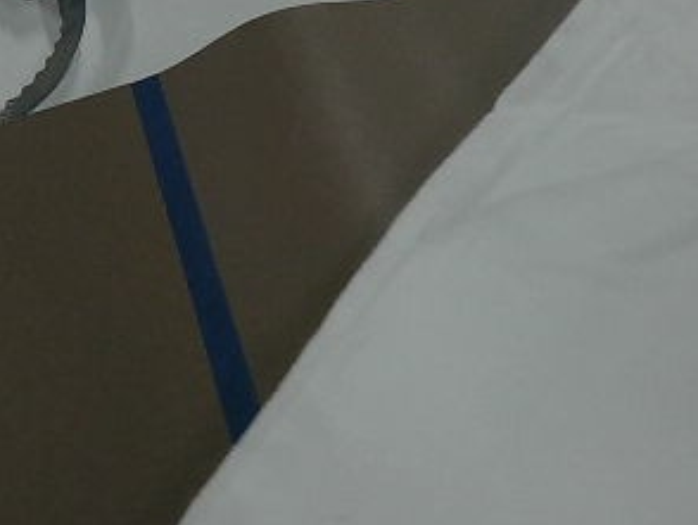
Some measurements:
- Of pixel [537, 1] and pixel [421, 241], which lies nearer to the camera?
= pixel [421, 241]
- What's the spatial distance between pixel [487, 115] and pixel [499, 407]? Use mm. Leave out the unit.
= 101
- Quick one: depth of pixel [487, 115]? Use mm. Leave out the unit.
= 351
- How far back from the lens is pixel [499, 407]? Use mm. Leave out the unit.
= 296
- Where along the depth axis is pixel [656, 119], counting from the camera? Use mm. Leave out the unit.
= 340
